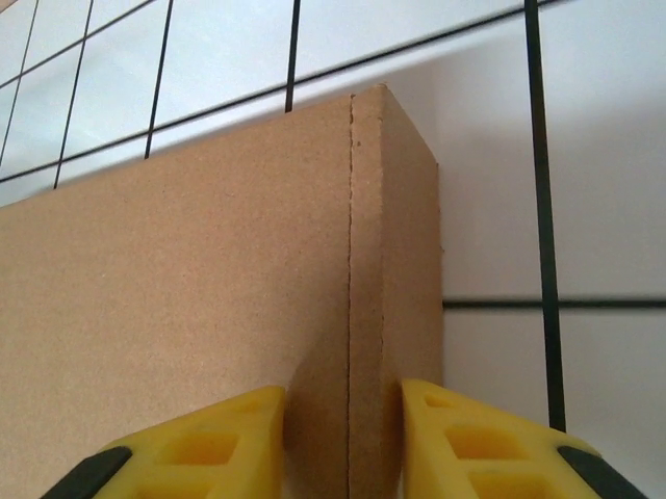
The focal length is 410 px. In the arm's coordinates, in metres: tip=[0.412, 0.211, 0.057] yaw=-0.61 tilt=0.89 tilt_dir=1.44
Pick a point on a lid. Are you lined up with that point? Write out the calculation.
Lid: at (187, 301)
Spot straight below the gripper: (341, 405)
Offset right in the image ≈ -0.049 m
Offset up in the image ≈ 0.028 m
Image right, in the arm's axes = (cos(yaw), sin(yaw)) = (cos(-0.61), sin(-0.61)) = (0.820, -0.573)
Image up, in the arm's axes = (-sin(yaw), cos(yaw)) = (0.573, 0.820)
Move = offset right * image right + offset up * image up = -0.049 * (0.820, -0.573) + 0.028 * (0.573, 0.820) = (-0.024, 0.051) m
New position = tip + move = (0.412, 0.211) + (-0.024, 0.051) = (0.388, 0.262) m
Length of the move = sqrt((-0.024)^2 + 0.051^2) = 0.056 m
Lined up (within 0.02 m)? 0.056 >= 0.02, so no
